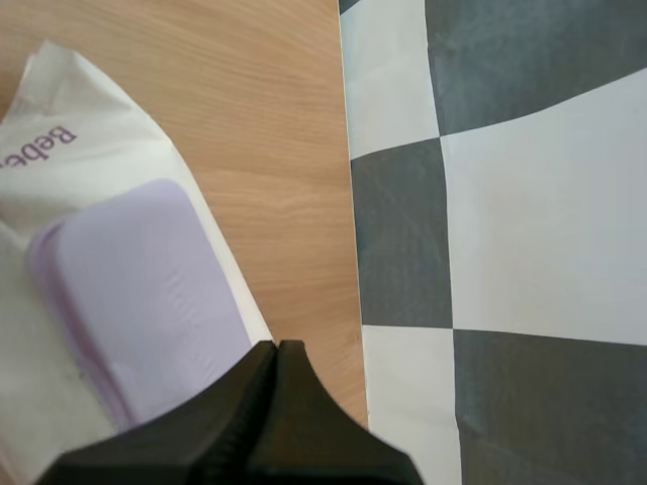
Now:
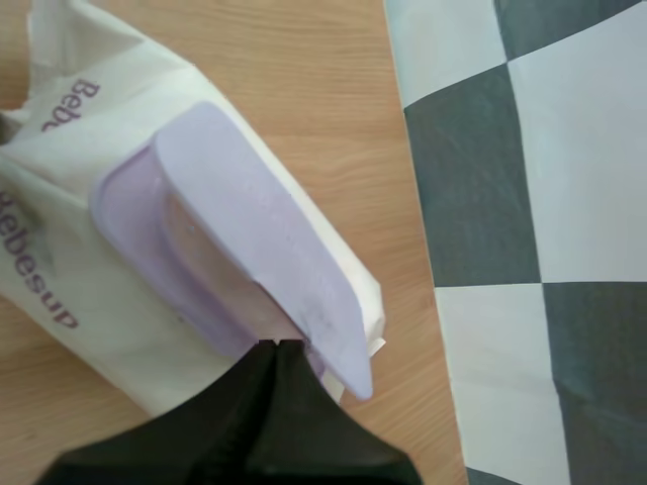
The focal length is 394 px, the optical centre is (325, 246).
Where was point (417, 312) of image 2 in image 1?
[343, 346]
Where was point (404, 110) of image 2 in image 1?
[351, 162]
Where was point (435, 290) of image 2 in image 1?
[362, 327]
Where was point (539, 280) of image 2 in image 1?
[451, 326]
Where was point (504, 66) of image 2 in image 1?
[437, 139]
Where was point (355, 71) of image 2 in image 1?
[311, 122]
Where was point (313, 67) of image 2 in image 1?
[275, 113]
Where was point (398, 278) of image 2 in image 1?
[330, 313]
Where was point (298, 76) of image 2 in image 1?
[260, 120]
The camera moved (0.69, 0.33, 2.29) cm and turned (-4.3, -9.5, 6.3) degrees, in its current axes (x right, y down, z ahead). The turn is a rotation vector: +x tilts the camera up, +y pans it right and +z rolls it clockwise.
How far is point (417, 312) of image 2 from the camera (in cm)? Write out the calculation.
Same point in image 1: (343, 346)
Lens distortion: small
With the camera's turn undone = (343, 346) rotated by (4.3, 9.5, -6.3) degrees = (418, 311)
Disparity in x = 418 − 417 = 1 px, too small to triangulate
Depth ≈ 31.6 cm
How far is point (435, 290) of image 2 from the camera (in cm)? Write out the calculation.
Same point in image 1: (362, 327)
Lens distortion: small
With the camera's turn undone = (362, 327) rotated by (4.3, 9.5, -6.3) degrees = (436, 290)
Disparity in x = 436 − 435 = 1 px, too small to triangulate
Depth ≈ 33.1 cm
